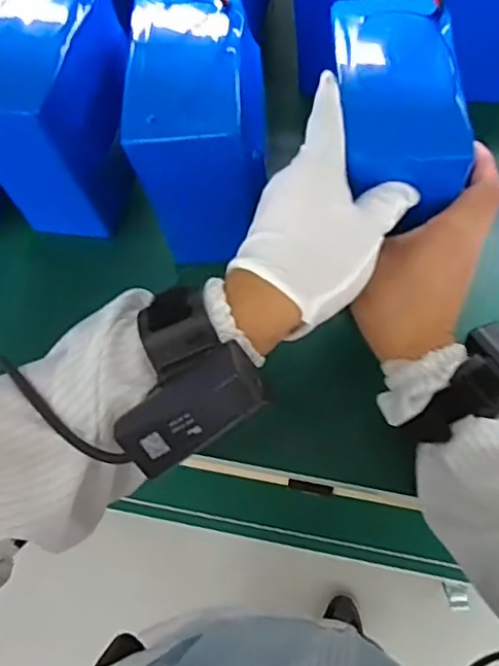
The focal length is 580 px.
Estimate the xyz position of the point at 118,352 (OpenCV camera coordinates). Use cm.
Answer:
(-6.3, 0.9, 29.3)

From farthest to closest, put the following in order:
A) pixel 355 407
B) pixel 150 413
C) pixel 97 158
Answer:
1. pixel 97 158
2. pixel 355 407
3. pixel 150 413

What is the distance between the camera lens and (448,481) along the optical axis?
33.2 cm

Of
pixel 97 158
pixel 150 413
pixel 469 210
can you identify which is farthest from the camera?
pixel 97 158

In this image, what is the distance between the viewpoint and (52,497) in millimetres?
277

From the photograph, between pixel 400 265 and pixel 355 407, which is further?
pixel 355 407

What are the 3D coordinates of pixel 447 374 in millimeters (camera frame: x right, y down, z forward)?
(115, 23, 331)

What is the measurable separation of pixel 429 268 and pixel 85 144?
25.7cm

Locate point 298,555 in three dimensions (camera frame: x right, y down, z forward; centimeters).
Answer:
(10.1, 43.4, 115.6)

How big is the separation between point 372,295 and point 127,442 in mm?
169

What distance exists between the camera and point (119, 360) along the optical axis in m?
0.290

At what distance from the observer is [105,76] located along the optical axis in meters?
0.422

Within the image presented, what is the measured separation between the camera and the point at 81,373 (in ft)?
0.957

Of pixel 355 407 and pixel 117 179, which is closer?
pixel 355 407

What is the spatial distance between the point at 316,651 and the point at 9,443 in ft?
0.747

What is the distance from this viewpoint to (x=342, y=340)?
38.5 centimetres

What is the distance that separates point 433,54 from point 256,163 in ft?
0.444

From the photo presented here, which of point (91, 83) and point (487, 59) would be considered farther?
point (487, 59)

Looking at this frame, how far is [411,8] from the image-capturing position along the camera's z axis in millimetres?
359

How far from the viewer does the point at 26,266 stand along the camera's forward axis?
0.544 meters

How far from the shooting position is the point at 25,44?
0.391m

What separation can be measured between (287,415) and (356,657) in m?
0.157

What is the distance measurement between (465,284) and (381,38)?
6.71 inches
